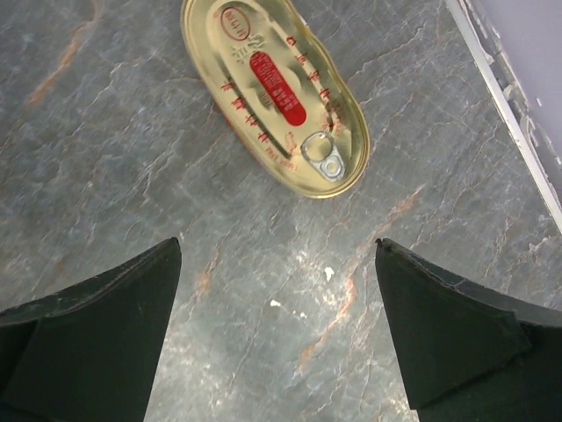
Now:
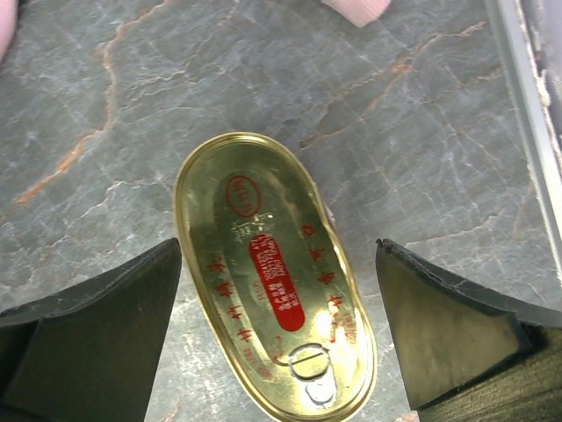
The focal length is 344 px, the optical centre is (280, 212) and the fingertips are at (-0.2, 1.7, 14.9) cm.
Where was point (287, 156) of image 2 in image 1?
out of view
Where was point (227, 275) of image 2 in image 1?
[238, 91]
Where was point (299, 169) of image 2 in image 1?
out of view
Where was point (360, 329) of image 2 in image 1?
[349, 110]
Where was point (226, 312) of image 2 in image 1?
[245, 121]
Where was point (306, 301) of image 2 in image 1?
[303, 99]
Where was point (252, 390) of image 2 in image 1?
[282, 179]
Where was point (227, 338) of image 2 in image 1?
[251, 143]
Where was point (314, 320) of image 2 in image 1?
[313, 112]
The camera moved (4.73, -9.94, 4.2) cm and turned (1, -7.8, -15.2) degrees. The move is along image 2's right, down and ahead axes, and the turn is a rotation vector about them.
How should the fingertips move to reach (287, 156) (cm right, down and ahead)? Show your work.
Same point in image 1: out of view, so can't triangulate
Depth by eye ≈ 15.7 cm
Right of the camera = (x - centre x) × depth / focal length = (287 - 280) × 15.7 / 344 = 0.3 cm
Down from the camera = (y - centre y) × depth / focal length = (156 - 212) × 15.7 / 344 = -2.6 cm
From the fingertips = (right, down, depth) - fingertips = (0.3, -2.6, 15.7) - (-0.2, 1.7, 14.9) = (0.5, -4.3, 0.8) cm
Between the fingers? no
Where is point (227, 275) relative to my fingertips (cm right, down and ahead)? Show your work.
Same point in image 1: (238, 91)
Lens distortion: small
With the camera's turn undone = (238, 91) rotated by (-1, 7.8, 15.2) degrees = (317, 97)
Parallax in y = 97 - 275 = -178 px
Pixels from centre = 97 - 212 = -115 px
Depth = (focal length × move down - pixels from centre × move ahead) / parallax = (344 × (-9.94) - (-115) × 4.2) / (-178) = (-3419.36 - (-483)) / (-178) = -2936.36 / (-178) = 16.5 cm
Right of the camera = (x - centre x) × depth / focal length = (227 - 280) × 16.5 / 344 = -2.5 cm
Down from the camera = (y - centre y) × depth / focal length = (275 - 212) × 16.5 / 344 = 3.0 cm
From the fingertips = (right, down, depth) - fingertips = (-2.5, 3.0, 16.5) - (-0.2, 1.7, 14.9) = (-2.3, 1.3, 1.6) cm
Between the fingers? no
